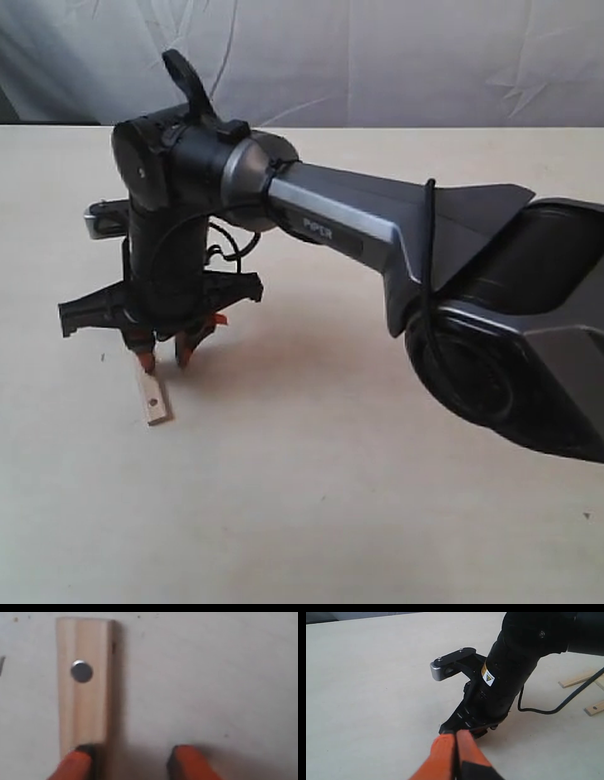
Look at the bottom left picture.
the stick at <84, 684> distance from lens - 11 centimetres
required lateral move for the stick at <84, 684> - Left
